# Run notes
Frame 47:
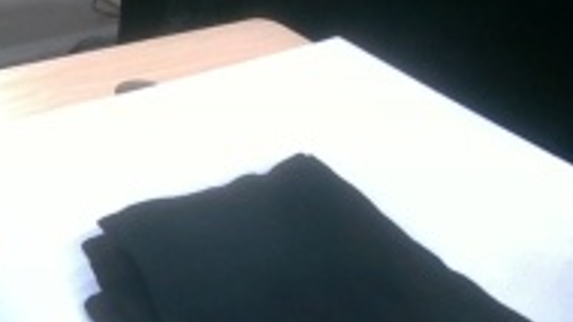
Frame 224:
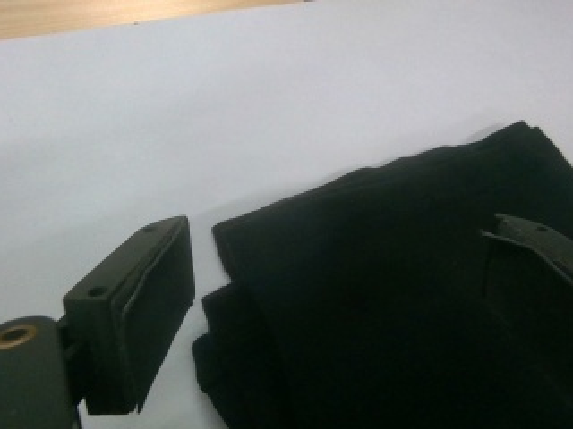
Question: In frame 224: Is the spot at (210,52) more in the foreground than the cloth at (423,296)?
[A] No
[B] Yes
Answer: A

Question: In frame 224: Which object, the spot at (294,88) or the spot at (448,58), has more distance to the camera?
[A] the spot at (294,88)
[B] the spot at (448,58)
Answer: B

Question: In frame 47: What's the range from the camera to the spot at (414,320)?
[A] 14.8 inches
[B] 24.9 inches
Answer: A

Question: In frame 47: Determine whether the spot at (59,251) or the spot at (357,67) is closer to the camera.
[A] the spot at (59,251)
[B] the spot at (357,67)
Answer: A

